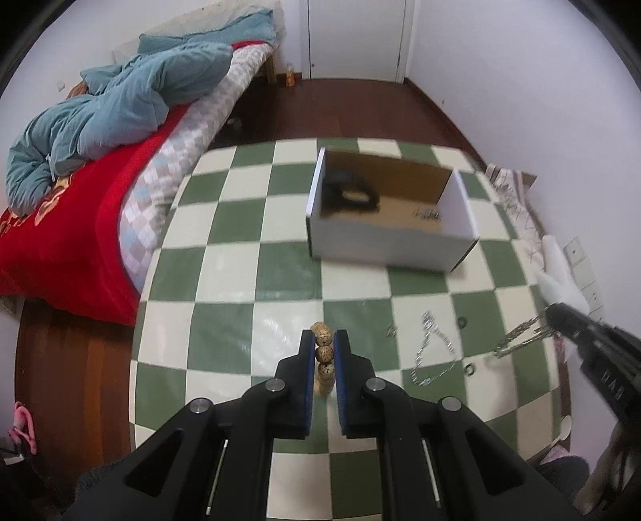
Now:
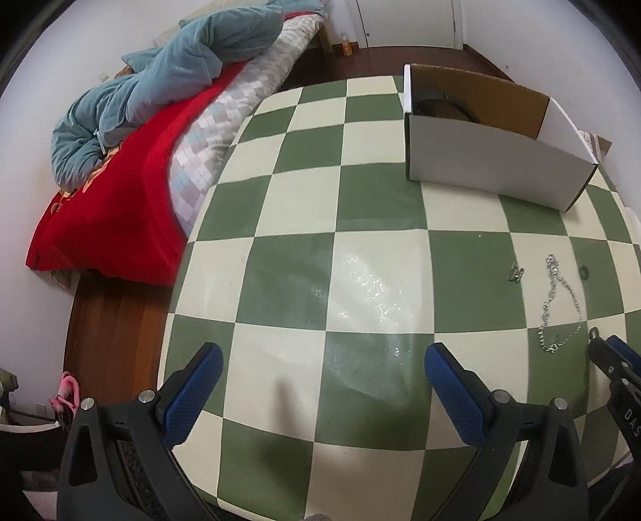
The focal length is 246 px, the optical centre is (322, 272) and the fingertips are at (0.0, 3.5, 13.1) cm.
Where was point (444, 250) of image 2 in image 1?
[334, 315]
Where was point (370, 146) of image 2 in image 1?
[286, 223]
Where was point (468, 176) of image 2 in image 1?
[360, 255]
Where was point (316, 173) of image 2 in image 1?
[241, 247]
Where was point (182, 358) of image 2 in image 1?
[146, 397]
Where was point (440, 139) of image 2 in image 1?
[334, 233]
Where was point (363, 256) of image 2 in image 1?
[275, 321]
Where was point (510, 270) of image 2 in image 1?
[387, 328]
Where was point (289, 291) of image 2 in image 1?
[224, 346]
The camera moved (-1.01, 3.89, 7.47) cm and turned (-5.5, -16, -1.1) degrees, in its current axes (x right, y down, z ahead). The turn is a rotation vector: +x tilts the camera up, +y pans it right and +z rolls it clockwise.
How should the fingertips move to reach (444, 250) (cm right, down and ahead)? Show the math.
Match in image 1: (334, 315)
Lens distortion: too large to triangulate
Estimated depth ≈ 16.9 cm
Right of the camera ≈ 9.1 cm
Down from the camera ≈ -1.6 cm
From the fingertips = (right, down, depth) − fingertips = (9.1, -1.6, 16.9) − (0.0, 3.5, 13.1) = (9.1, -5.1, 3.8) cm
Between the fingers? no
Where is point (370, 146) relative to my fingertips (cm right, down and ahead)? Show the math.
Match in image 1: (286, 223)
Lens distortion: too large to triangulate
Estimated depth ≈ 23.2 cm
Right of the camera ≈ 5.1 cm
Down from the camera ≈ -13.3 cm
From the fingertips = (right, down, depth) − fingertips = (5.1, -13.3, 23.2) − (0.0, 3.5, 13.1) = (5.1, -16.8, 10.1) cm
Between the fingers? no
